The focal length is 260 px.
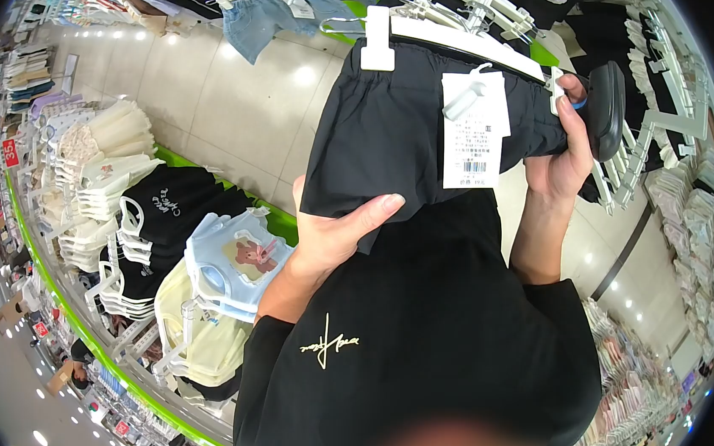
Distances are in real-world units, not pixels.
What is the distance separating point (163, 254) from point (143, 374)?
19.49 inches

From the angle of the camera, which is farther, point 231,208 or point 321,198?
point 231,208

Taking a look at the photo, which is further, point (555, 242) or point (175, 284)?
point (175, 284)

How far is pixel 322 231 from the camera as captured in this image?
23.6 cm

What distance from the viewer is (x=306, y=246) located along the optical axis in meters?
0.257

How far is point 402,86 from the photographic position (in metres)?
0.176

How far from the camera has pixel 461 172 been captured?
0.727 feet

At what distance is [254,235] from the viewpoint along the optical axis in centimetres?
102.6

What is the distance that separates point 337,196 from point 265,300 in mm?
274

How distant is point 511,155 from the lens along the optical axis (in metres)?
0.205

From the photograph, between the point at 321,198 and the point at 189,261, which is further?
the point at 189,261

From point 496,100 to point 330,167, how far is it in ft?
0.511

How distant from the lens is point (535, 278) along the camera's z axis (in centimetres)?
33.2

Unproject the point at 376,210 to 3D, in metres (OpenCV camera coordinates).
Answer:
(0.016, -0.010, 0.218)

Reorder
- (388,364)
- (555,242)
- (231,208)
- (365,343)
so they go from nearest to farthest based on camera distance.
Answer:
(388,364) → (365,343) → (555,242) → (231,208)

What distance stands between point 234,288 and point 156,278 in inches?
15.33

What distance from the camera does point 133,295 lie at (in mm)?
739

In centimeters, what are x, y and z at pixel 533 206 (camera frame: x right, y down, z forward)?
(22.5, -2.2, 27.7)

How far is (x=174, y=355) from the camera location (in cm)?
61.6

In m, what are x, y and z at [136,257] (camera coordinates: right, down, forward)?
(-0.855, 0.133, 0.740)

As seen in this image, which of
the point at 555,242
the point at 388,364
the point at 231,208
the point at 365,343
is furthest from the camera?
the point at 231,208

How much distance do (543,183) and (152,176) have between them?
1276mm

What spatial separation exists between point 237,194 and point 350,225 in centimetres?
109.5
